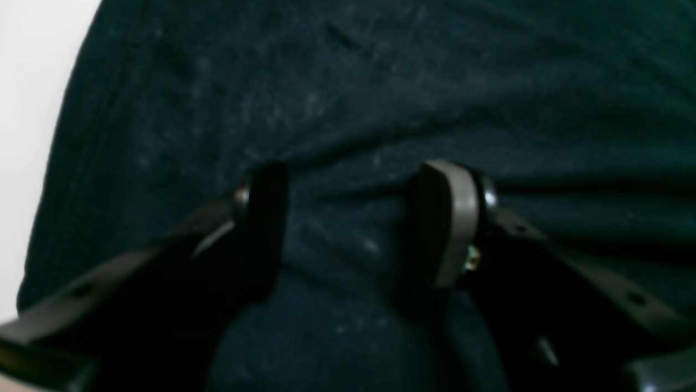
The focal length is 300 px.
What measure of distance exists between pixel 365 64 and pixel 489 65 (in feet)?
0.17

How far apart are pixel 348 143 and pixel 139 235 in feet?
0.27

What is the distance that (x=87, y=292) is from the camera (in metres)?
0.06

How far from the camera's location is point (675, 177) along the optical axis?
0.12 m

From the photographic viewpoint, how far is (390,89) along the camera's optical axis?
0.12m

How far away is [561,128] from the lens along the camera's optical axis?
12.1 cm

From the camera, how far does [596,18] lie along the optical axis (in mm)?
124

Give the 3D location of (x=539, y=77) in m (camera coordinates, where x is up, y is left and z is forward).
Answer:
(0.049, -0.078, 0.121)

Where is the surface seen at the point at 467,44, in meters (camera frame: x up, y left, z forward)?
(0.064, -0.050, 0.126)

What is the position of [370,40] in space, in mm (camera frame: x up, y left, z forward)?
(66, -10, 128)

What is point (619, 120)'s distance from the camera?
0.393 ft

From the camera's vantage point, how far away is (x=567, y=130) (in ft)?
0.40

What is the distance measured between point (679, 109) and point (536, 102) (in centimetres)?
6.3

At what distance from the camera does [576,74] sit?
12.1 cm

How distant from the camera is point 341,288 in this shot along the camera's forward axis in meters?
0.10

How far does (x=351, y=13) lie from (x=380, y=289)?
112 millimetres

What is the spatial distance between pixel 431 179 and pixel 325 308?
0.185 ft

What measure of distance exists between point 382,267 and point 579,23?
0.433 feet
